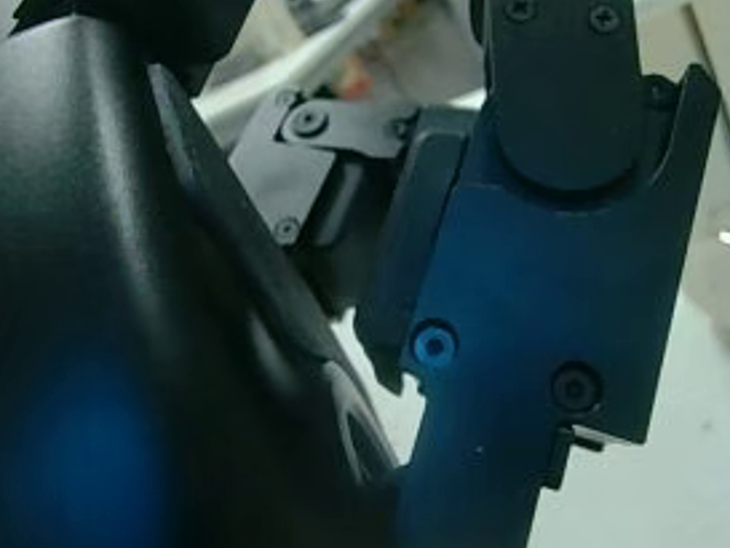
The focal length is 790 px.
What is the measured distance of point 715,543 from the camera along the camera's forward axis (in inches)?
8.44

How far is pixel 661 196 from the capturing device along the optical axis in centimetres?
7.7

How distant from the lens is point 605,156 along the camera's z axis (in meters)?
0.077

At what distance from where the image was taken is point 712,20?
18.2cm

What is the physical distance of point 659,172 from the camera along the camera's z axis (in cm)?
7.8

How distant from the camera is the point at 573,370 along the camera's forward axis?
77 mm

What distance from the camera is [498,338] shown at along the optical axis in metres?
0.077

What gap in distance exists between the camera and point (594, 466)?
257 millimetres

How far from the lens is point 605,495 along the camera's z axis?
0.246 meters
